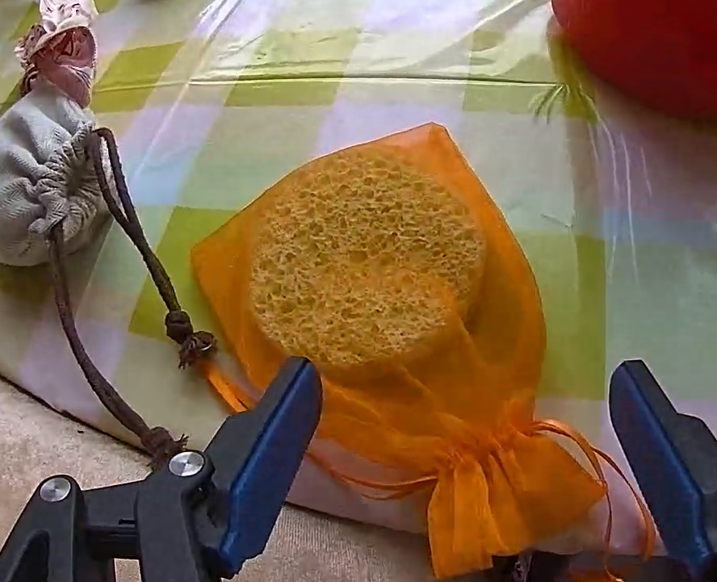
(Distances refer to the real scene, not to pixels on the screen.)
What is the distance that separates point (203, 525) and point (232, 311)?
9.6 cm

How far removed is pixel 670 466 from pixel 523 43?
197mm

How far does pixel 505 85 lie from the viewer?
0.190 metres

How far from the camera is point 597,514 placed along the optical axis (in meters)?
0.119

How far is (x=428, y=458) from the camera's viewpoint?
0.118 metres

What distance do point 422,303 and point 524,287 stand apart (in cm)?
3.0

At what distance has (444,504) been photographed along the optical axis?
11.0cm

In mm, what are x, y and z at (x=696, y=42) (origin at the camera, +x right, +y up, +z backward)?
(116, 87, -129)

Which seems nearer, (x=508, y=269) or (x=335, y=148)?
(x=508, y=269)

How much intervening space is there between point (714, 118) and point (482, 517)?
17.9 cm

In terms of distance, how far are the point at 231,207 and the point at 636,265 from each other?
15.2 centimetres

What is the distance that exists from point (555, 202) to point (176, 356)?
146mm

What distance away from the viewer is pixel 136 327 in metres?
0.178

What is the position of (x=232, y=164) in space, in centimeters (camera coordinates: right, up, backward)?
(-5.5, 5.2, -20.2)

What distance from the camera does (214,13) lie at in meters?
0.264

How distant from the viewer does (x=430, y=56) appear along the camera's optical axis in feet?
0.679

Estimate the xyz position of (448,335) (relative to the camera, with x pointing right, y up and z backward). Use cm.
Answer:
(2.4, -1.2, -13.4)

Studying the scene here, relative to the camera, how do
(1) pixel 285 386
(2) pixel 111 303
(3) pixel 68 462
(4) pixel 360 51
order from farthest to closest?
1. (4) pixel 360 51
2. (2) pixel 111 303
3. (3) pixel 68 462
4. (1) pixel 285 386

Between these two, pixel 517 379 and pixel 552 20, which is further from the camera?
pixel 552 20

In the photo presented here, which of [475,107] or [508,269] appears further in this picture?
[475,107]

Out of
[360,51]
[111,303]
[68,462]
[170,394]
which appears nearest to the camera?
[68,462]

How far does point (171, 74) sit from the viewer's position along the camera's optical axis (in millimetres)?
243

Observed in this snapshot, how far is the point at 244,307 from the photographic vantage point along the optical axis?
158mm
